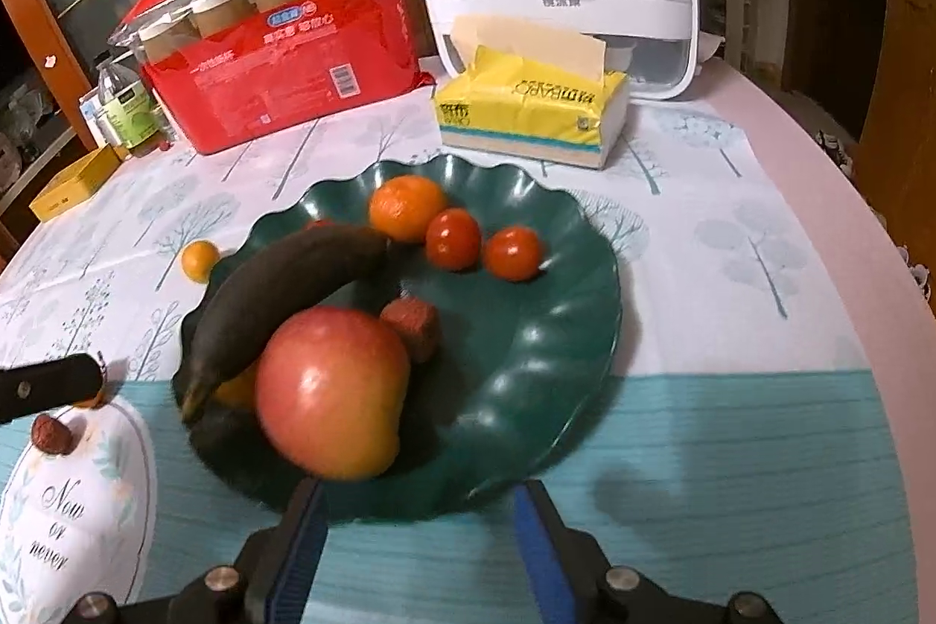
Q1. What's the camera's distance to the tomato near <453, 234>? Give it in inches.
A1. ~9.1 in

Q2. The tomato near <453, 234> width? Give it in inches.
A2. ~1.2 in

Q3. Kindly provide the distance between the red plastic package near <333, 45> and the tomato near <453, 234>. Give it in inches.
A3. ~12.0 in

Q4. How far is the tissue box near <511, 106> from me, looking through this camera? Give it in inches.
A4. ~11.0 in

